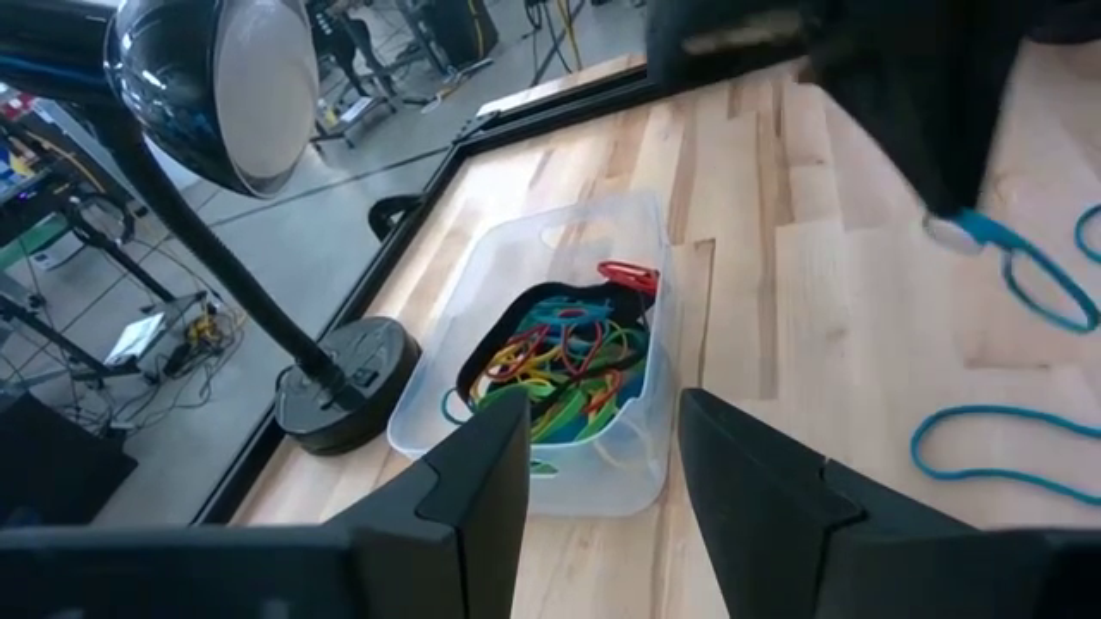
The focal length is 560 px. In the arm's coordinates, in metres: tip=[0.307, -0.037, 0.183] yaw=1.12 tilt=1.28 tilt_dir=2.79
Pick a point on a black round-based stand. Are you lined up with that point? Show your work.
Black round-based stand: at (372, 349)
Going straight down, the gripper lands: below the image
Gap right in the image ≈ -0.229 m
Gap up in the image ≈ 0.275 m
Image right, in the arm's axes = (cos(yaw), sin(yaw)) = (cos(1.12), sin(1.12)) = (0.436, 0.900)
Image up, in the arm's axes = (-sin(yaw), cos(yaw)) = (-0.900, 0.436)
Move = gap right × image right + gap up × image up = -0.229 × (0.436, 0.900) + 0.275 × (-0.900, 0.436) = (-0.347, -0.086) m
New position = tip + move = (0.307, -0.037) + (-0.347, -0.086) = (-0.040, -0.123) m
Distance to move = √((-0.347)² + (-0.086)²) = 0.357 m
Lined up (within 0.02 m)? 0.357 ≥ 0.02, so no
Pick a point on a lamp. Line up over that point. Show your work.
Lamp: at (203, 62)
Going straight down, the gripper lands: below the image
Gap right in the image ≈ -0.162 m
Gap up in the image ≈ 0.205 m
Image right, in the arm's axes = (cos(yaw), sin(yaw)) = (cos(1.12), sin(1.12)) = (0.436, 0.900)
Image up, in the arm's axes = (-sin(yaw), cos(yaw)) = (-0.900, 0.436)
Move = gap right × image right + gap up × image up = -0.162 × (0.436, 0.900) + 0.205 × (-0.900, 0.436) = (-0.255, -0.056) m
New position = tip + move = (0.307, -0.037) + (-0.255, -0.056) = (0.052, -0.093) m
Distance to move = √((-0.255)² + (-0.056)²) = 0.261 m
Lined up before the move (within 0.02 m)? 0.261 ≥ 0.02, so no
